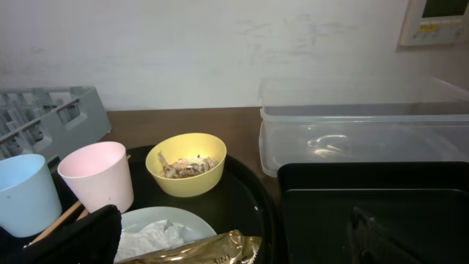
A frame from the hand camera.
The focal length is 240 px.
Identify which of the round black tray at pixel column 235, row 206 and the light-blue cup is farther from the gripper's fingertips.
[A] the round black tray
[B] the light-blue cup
B
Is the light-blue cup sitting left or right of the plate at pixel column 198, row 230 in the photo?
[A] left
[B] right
A
